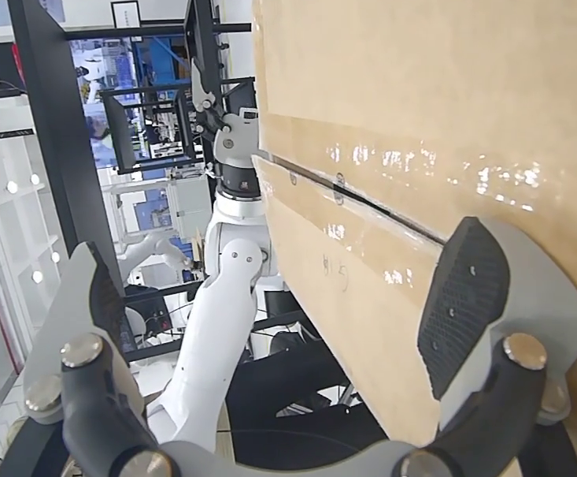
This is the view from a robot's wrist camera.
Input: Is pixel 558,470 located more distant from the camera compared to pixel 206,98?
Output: No
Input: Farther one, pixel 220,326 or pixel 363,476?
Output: Pixel 220,326
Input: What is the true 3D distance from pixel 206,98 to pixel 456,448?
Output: Approximately 0.430 metres
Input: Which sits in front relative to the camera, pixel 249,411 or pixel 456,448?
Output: Pixel 456,448
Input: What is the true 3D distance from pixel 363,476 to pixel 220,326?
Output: Approximately 0.450 metres
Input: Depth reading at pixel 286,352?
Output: Approximately 1.012 metres
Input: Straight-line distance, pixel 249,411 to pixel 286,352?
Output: Approximately 0.157 metres
